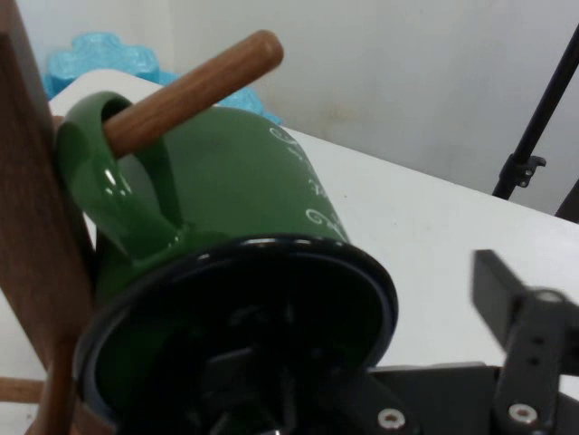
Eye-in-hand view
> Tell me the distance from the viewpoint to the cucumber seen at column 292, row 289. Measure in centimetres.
I don't see a cucumber.
> Tell me how far into the scene the rack seen at column 36, row 236 sits, measured from the camera. Measure in centimetres.
13.8 cm
